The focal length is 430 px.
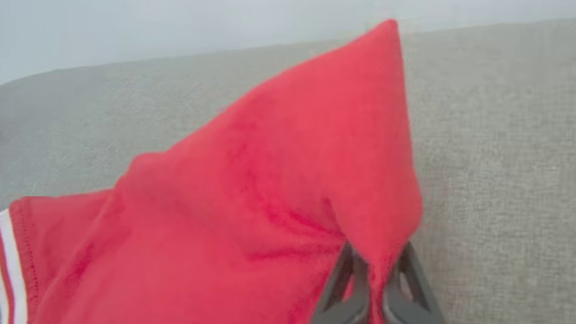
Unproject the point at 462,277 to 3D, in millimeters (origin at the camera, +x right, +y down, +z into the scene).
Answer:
(66, 44, 151)

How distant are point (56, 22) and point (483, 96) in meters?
0.672

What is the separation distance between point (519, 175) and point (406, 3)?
0.333 metres

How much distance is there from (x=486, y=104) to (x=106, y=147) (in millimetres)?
253

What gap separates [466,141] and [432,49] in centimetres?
10.6

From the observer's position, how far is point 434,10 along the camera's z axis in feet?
1.466

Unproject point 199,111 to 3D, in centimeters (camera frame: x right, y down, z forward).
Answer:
(-5.9, -3.5, 32.1)

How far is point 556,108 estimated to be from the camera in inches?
7.71

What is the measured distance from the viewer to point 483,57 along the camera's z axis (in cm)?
25.4

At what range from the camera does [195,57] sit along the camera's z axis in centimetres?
41.8

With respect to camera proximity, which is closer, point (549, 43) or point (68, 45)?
point (549, 43)

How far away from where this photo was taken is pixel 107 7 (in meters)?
0.648

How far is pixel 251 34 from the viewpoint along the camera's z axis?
0.576 metres

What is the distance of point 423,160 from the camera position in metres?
0.202

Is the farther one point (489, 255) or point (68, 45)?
point (68, 45)

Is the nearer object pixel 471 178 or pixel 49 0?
pixel 471 178

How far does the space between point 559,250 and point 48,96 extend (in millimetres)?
464

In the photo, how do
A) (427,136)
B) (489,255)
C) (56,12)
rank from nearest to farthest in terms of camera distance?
(489,255) < (427,136) < (56,12)

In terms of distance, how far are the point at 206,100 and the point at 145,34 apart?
0.374 metres

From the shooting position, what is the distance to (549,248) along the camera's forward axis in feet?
0.471

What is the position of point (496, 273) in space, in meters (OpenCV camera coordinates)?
(0.077, 0.042, 0.146)

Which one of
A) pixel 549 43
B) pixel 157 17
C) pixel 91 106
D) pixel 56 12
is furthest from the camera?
pixel 56 12

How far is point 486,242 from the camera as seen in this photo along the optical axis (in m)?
0.157
